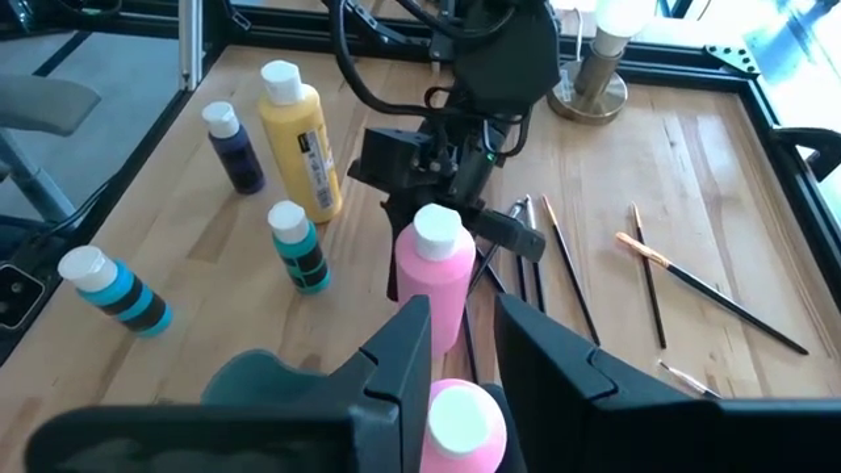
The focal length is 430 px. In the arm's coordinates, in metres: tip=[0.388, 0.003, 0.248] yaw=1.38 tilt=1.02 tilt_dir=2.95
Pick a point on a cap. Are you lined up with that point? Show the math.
Cap: pixel (463, 421)
Where the gripper would land if lowered straight down: (453, 409)
Error right in the image ≈ 0.004 m
Error up in the image ≈ -0.004 m
Image right, in the arm's axes = (cos(yaw), sin(yaw)) = (cos(1.38), sin(1.38)) = (0.190, 0.982)
Image up, in the arm's axes = (-sin(yaw), cos(yaw)) = (-0.982, 0.190)
Move = error right × image right + error up × image up = 0.004 × (0.190, 0.982) + (-0.004) × (-0.982, 0.190) = (0.005, 0.003) m
Goal = tip + move = (0.388, 0.003) + (0.005, 0.003) = (0.393, 0.006) m
Distance to move = √(0.005² + 0.003²) = 0.006 m
Lined up (within 0.02 m)? 0.006 < 0.02, so yes
